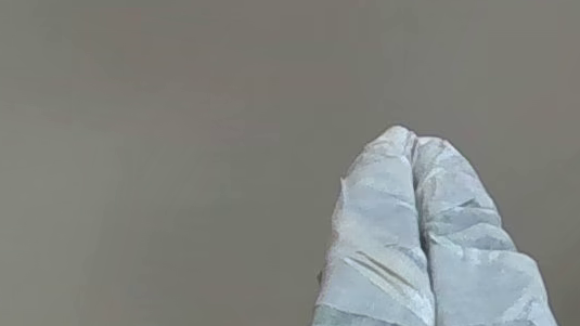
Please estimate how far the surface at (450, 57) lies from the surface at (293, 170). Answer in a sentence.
Measured in 3D, the distance from the surface at (450, 57) to the surface at (293, 170) is 0.091 metres.
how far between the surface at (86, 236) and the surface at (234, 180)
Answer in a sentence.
The direct distance between the surface at (86, 236) and the surface at (234, 180) works out to 0.071 metres.
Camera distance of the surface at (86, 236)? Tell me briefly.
The surface at (86, 236) sits 0.326 metres from the camera.
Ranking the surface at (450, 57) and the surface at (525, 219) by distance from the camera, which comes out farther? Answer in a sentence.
Seen from the camera, of the surface at (450, 57) and the surface at (525, 219) the further one is the surface at (525, 219).
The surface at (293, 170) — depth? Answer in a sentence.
Looking through the camera, the surface at (293, 170) is about 0.340 metres away.
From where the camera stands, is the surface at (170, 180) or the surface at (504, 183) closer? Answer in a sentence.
Checking the surface at (170, 180) against the surface at (504, 183), the one with less depth is the surface at (170, 180).
